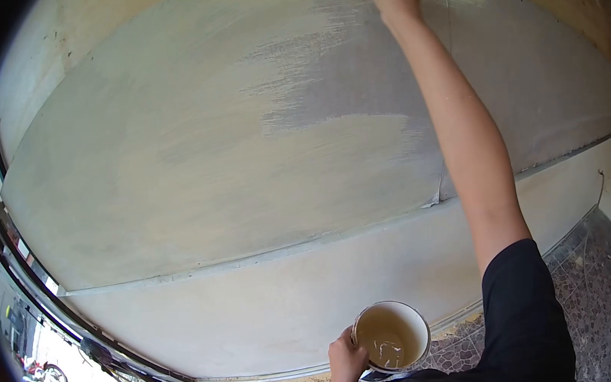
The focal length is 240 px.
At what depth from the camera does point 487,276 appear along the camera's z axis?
0.632ft

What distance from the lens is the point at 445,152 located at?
0.255m

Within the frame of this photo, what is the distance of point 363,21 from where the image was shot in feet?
0.999

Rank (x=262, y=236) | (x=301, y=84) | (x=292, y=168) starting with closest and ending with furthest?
1. (x=301, y=84)
2. (x=292, y=168)
3. (x=262, y=236)

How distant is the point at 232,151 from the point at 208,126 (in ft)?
0.216

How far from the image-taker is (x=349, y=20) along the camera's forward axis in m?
0.303

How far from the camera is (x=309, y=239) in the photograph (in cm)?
57.0

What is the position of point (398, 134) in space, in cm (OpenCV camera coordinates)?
(18.4, -11.6, 43.7)

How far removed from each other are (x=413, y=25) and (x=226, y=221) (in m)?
0.497

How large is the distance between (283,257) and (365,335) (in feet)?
1.080

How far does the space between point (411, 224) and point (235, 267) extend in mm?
473

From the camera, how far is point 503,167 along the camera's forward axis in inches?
7.71

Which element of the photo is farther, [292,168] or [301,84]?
[292,168]

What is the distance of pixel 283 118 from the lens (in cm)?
39.2

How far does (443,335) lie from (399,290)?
92.2cm

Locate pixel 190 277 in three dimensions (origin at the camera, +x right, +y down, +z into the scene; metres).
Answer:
(-0.325, 0.232, 0.562)

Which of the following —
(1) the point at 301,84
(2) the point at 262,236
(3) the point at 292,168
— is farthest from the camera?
(2) the point at 262,236

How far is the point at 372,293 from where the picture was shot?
66.4 centimetres

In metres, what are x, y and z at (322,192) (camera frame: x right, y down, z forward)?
(0.036, 0.002, 0.498)

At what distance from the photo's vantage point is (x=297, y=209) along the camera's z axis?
514 mm

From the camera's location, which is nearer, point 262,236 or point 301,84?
point 301,84

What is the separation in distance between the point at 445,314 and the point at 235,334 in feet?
4.731
